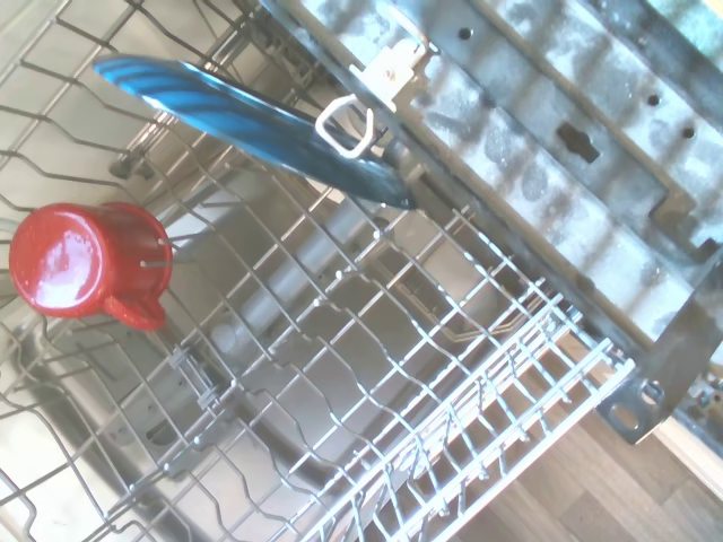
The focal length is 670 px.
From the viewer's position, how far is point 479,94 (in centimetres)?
31.9

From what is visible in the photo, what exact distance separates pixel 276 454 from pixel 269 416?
1.30 inches

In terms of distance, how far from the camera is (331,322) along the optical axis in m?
0.581

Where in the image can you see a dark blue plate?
(253, 125)

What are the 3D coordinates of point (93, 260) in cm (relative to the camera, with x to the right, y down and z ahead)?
(-19.3, -1.0, 47.3)

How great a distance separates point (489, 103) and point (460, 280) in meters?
0.255

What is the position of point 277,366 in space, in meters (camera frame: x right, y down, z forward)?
(-0.080, 0.078, 0.577)

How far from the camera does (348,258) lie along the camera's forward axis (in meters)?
0.557

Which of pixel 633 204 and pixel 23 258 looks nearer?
pixel 633 204

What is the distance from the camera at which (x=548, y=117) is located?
0.319 meters

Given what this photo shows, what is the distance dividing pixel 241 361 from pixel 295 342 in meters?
0.049

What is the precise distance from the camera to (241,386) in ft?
1.873

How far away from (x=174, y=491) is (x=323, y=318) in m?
0.197

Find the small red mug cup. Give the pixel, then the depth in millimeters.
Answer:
[81, 261], 473 millimeters

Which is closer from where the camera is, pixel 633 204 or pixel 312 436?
pixel 633 204

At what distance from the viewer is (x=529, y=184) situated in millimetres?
317

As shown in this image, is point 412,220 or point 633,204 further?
point 412,220

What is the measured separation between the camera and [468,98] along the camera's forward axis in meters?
0.320

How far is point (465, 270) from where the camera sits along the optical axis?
0.559m
